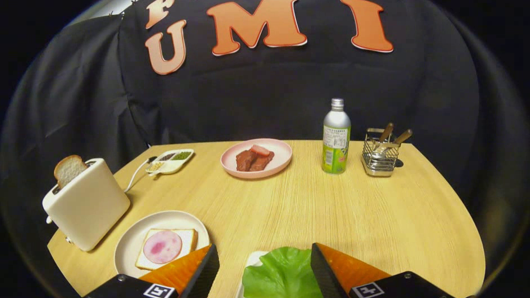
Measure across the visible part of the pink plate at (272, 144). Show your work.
Actual size ≈ 20.2 cm
Edges: (221, 163), (291, 154)
Apparent size = √((291 − 221)² + (163 − 154)²) = 71 px
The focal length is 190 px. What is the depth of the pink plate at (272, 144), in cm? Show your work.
Depth = focal length × actual size / apparent size = 190 × 20.2 / 71 = 54.1 cm
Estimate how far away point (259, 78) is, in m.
0.61
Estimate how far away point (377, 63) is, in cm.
42.8
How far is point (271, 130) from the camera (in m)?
0.73
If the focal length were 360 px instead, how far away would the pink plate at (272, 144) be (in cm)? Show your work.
Depth = focal length × actual size / apparent size = 360 × 20.2 / 71 = 102.4 cm
